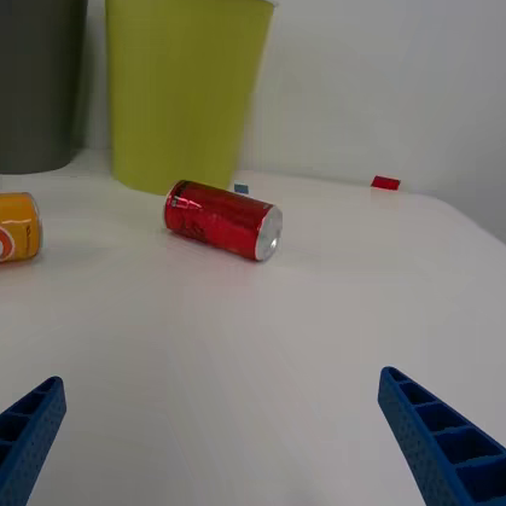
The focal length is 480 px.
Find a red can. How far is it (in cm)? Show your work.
Location: (222, 220)
Endpoints: (165, 199), (278, 238)
Apparent span = sqrt((278 - 165)^2 + (238 - 199)^2) = 120 px
True span: about 11.3 cm
Distance from the camera = focal length * true span / apparent span = 480 * 11.3 / 120 = 45.2 cm
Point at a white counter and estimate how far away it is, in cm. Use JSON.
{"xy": [236, 405], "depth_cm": 26.7}
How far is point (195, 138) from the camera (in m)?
0.548
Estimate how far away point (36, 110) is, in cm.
54.2
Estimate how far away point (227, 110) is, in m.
0.551
